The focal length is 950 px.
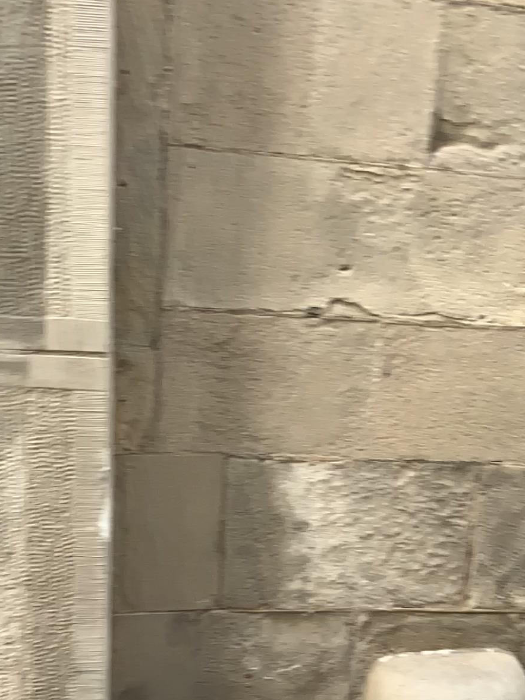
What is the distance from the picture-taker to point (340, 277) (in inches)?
75.3

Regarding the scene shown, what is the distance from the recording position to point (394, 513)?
2.02 metres

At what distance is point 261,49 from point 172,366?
0.62 m

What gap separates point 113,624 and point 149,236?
810mm

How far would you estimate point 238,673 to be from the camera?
6.66 ft

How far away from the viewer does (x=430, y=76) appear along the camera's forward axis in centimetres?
188

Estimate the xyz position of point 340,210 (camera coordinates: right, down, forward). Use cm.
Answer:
(16, -27, 189)

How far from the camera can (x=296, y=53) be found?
5.99ft

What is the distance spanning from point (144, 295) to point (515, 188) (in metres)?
0.77

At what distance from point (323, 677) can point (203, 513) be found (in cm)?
48

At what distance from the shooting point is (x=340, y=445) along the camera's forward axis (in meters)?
1.98

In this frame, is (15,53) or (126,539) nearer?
(15,53)

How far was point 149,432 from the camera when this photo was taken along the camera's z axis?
75.5 inches

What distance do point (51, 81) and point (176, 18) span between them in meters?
0.28

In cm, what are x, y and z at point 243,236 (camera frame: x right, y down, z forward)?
(-4, -22, 187)

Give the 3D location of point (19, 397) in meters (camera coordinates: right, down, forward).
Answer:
(-0.44, 0.09, 1.75)

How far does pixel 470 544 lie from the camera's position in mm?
2061

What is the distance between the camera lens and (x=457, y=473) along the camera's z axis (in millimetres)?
2027

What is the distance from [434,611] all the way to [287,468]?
49cm
